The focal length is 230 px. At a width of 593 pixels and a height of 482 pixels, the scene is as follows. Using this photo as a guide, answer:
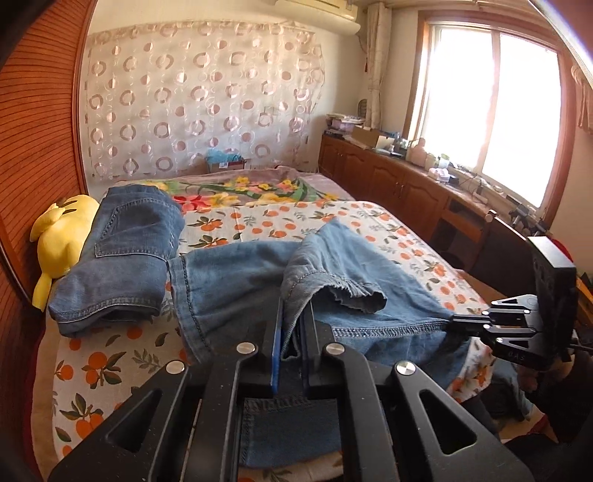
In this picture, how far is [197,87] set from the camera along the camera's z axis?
1379mm

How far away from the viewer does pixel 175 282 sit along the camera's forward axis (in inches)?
7.10

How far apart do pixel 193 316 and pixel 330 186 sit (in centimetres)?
135.3

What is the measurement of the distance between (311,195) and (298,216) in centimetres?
82.5

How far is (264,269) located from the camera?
0.731 ft

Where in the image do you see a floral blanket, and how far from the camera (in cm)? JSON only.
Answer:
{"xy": [241, 189], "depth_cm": 113.0}

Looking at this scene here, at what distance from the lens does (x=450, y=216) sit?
1.103 meters

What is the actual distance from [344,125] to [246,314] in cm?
206.5

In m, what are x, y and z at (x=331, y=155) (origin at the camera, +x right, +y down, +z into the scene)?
(0.388, -0.882, 1.999)

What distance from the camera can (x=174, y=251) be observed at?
0.277 meters

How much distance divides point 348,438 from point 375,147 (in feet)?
6.104

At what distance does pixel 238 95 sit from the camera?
156.0 cm

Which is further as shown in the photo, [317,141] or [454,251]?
[317,141]

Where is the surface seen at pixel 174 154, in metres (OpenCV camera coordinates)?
(-0.978, -0.799, 1.634)

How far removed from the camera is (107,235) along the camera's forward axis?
0.812 ft

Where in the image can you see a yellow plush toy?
[61, 241]

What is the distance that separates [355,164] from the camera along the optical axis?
1760mm

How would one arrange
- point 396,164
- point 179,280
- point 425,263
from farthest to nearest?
point 396,164 → point 425,263 → point 179,280

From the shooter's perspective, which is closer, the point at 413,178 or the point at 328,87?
the point at 413,178
